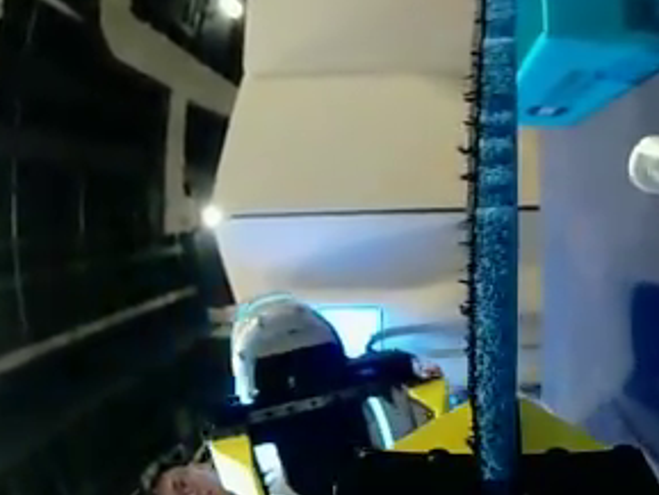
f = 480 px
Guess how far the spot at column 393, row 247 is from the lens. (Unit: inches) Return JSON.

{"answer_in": 76.4}

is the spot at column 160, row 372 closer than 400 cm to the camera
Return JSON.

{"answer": false}

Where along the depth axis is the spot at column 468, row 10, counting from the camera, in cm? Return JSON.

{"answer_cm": 195.7}

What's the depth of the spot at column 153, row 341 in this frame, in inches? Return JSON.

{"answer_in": 204.2}

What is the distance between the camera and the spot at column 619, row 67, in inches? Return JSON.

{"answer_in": 15.5}

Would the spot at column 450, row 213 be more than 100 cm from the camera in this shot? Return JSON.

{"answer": true}

